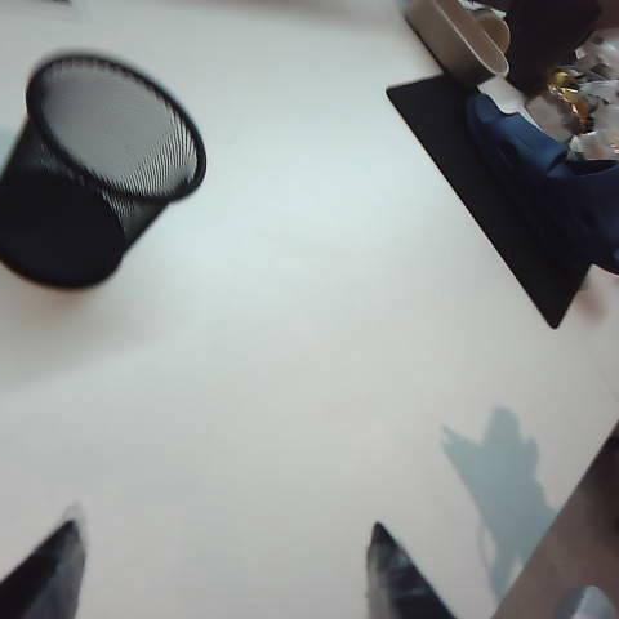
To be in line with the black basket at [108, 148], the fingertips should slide 9.4 cm to the left.
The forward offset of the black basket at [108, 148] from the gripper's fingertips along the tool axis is 28.2 cm.
